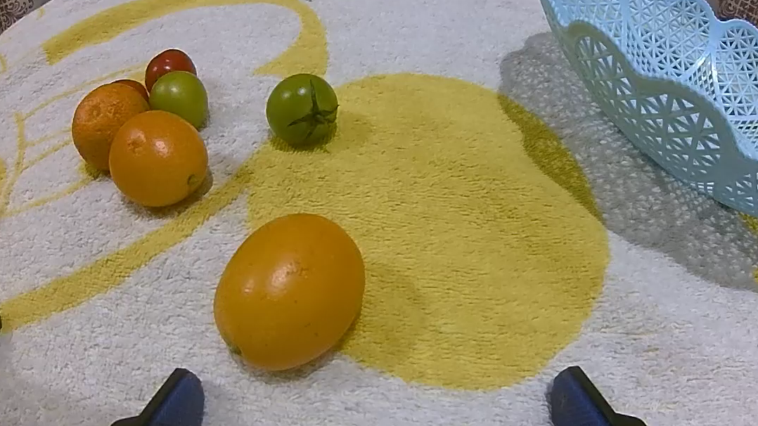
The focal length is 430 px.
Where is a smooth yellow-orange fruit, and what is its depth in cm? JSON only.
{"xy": [289, 290], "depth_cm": 9.8}
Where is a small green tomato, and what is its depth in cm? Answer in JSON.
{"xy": [179, 99], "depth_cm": 17.1}
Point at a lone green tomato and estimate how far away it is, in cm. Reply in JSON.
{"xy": [302, 108], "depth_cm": 15.9}
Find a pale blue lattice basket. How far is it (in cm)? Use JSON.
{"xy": [729, 129], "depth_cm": 8.6}
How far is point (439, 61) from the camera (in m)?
0.215
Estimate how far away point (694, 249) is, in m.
0.129
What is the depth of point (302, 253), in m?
0.101
